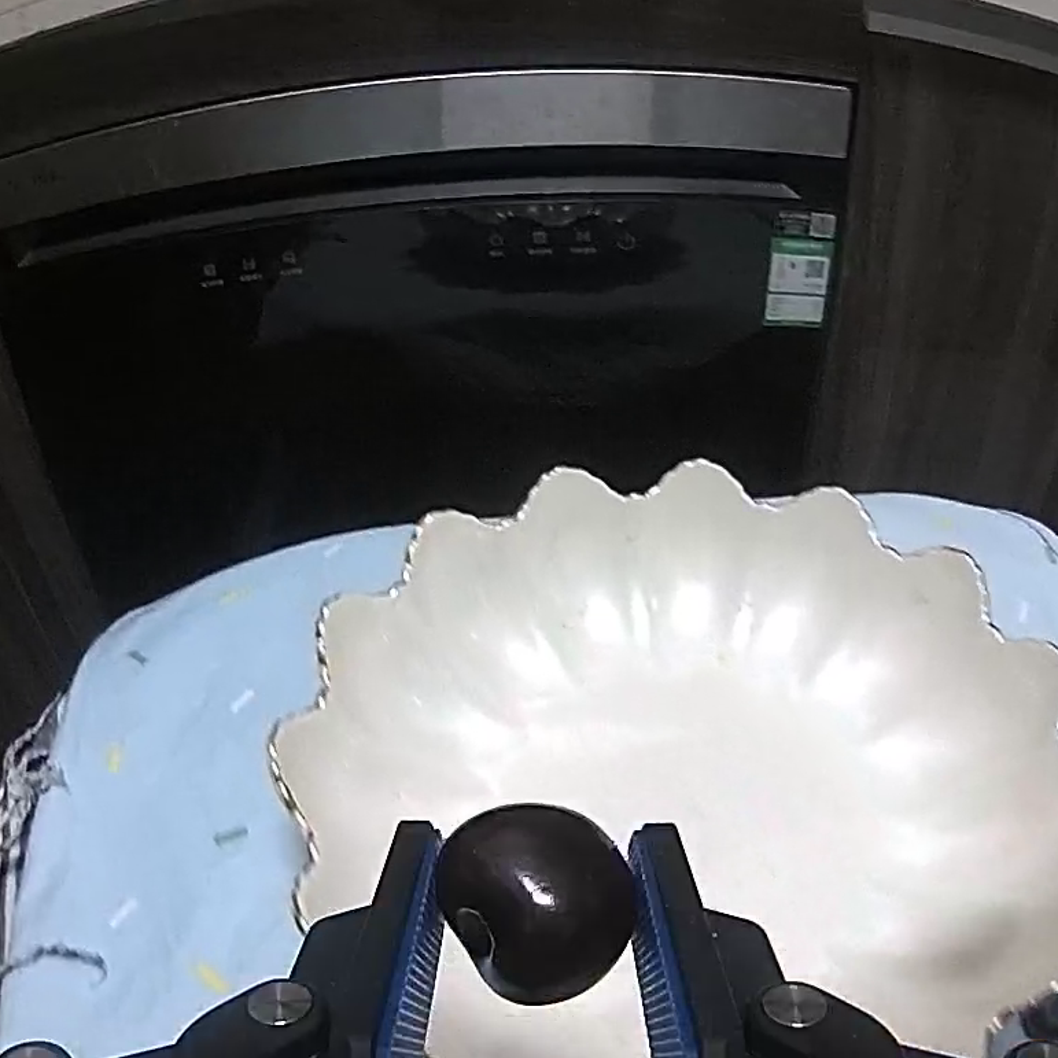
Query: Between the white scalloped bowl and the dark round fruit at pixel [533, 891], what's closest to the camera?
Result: the dark round fruit
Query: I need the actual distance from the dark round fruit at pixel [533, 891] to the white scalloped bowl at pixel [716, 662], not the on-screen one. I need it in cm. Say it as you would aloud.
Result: twenty-seven centimetres
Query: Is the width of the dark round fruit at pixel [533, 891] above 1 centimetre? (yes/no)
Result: yes
